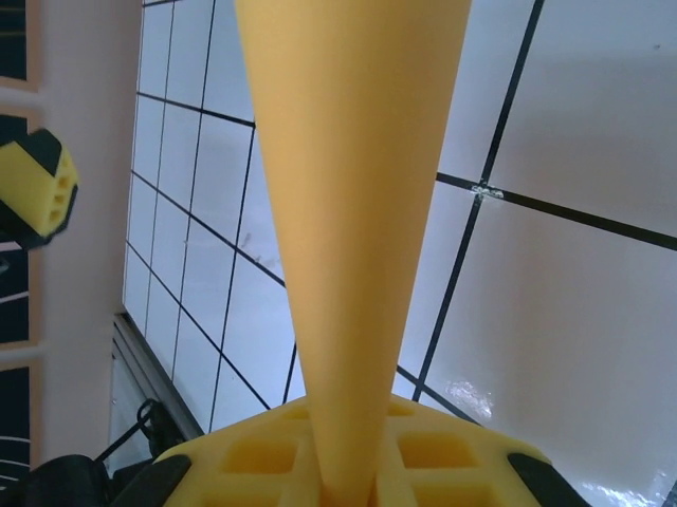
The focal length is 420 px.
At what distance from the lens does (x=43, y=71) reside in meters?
0.50

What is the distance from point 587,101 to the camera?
148mm

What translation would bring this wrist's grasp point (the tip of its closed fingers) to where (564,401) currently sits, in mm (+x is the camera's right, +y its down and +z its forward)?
(84, 21, 65)

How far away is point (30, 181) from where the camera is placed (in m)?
0.25

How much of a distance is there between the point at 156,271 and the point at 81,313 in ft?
0.68

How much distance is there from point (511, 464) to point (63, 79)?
2.066 feet

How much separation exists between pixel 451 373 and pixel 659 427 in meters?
0.08

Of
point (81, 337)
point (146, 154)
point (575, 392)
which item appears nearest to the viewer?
point (575, 392)

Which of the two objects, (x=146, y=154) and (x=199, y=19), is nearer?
(x=199, y=19)

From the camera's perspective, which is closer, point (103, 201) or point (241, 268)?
point (241, 268)

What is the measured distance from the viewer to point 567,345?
0.16 metres

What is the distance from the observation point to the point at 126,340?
1.992 feet

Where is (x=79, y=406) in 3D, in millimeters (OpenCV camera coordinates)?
(-414, 238, 663)

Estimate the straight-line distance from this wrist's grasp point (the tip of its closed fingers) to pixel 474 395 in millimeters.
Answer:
114

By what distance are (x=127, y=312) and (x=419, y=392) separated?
0.57 metres

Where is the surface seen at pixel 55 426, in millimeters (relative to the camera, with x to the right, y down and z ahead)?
(-445, 265, 651)

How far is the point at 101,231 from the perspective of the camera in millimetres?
589

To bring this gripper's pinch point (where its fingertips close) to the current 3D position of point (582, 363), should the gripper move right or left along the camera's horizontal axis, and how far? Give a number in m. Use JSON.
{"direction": "right", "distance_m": 0.088}

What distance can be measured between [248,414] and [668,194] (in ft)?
1.04

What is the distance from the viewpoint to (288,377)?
0.30 m

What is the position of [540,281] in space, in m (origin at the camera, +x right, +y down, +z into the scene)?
(0.079, 0.009, 0.163)

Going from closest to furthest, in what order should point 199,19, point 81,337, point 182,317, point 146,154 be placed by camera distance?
point 199,19 → point 182,317 → point 146,154 → point 81,337

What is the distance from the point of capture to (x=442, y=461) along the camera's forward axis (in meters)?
0.07

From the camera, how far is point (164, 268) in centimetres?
47.9

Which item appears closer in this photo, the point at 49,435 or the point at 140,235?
the point at 140,235

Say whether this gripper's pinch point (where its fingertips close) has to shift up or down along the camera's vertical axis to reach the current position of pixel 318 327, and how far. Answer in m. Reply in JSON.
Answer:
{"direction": "up", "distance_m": 0.025}
